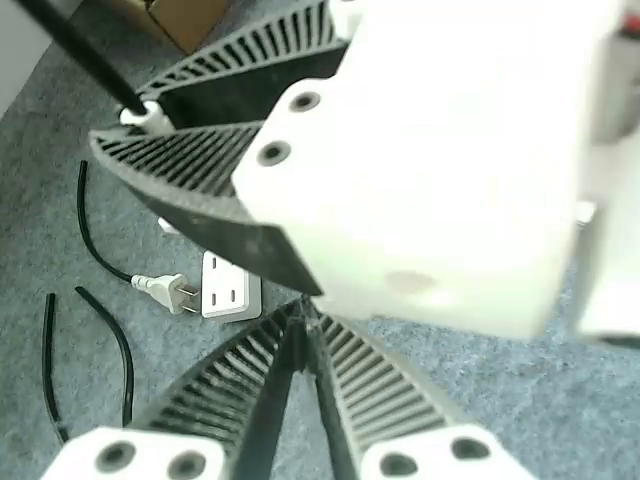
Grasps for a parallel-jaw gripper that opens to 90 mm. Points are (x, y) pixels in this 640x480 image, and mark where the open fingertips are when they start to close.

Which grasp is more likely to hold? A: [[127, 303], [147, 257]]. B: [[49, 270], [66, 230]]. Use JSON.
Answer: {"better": "A", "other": "misses"}

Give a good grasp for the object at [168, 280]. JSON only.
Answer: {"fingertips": [[124, 300], [141, 259]]}

